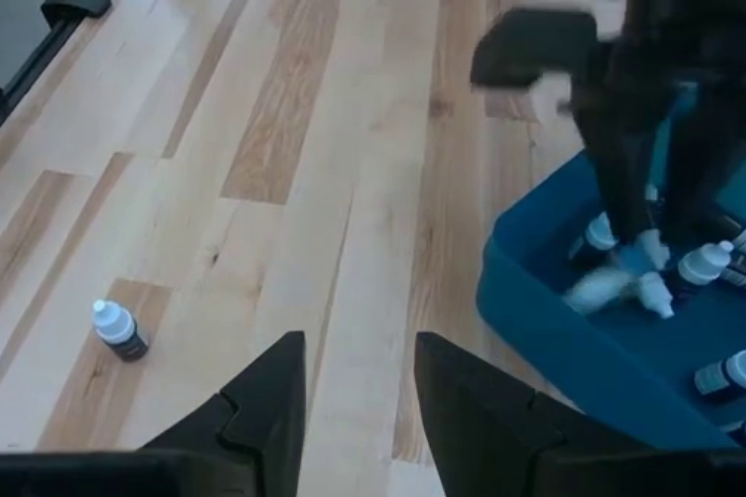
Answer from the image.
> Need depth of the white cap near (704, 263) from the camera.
about 24.9 cm
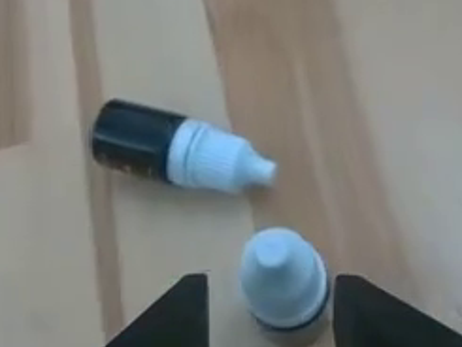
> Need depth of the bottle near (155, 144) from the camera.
about 15.7 cm
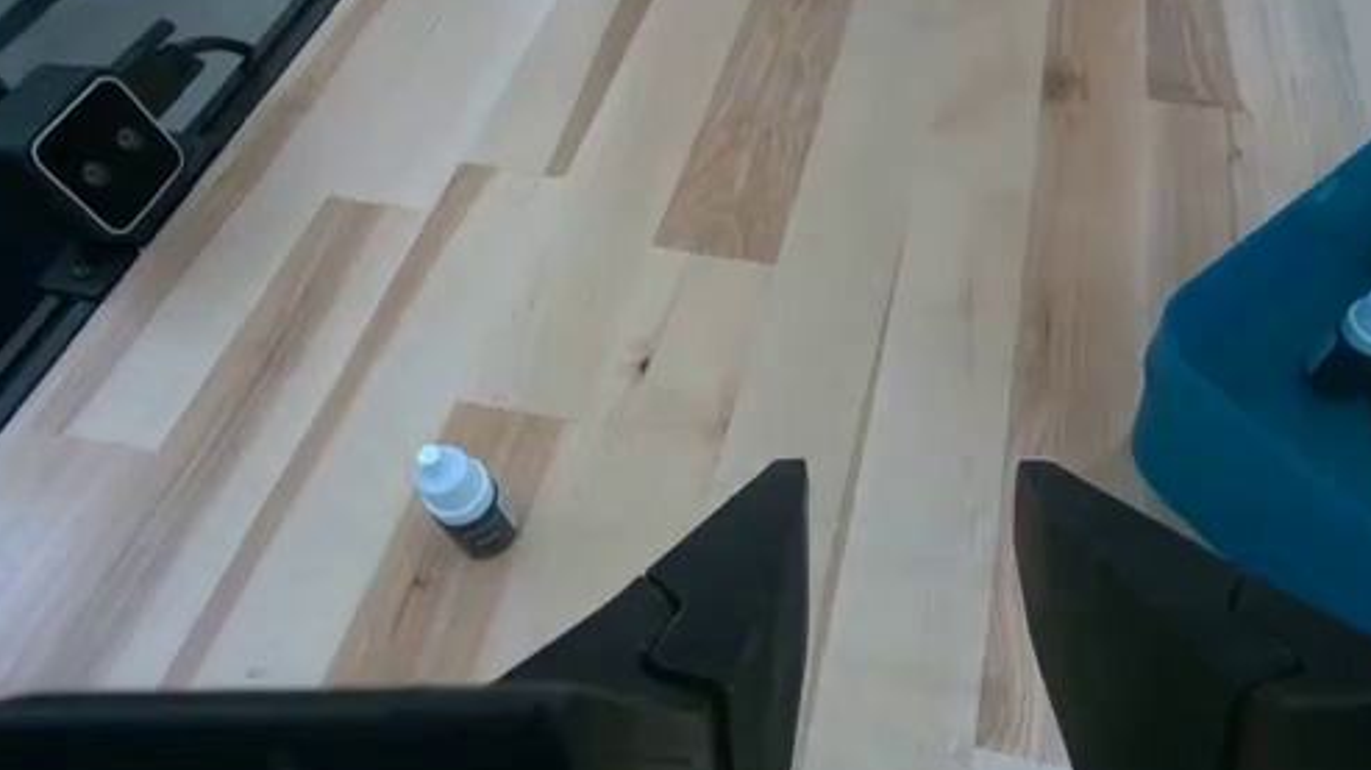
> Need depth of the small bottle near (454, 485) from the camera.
about 23.9 cm
